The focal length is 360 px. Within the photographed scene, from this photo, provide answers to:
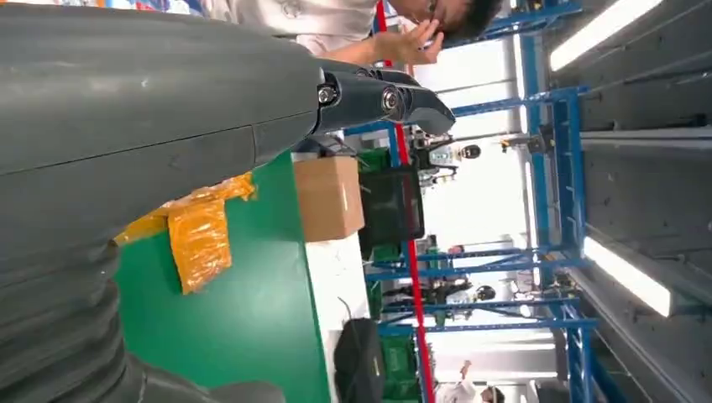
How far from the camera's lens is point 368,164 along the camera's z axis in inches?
92.95
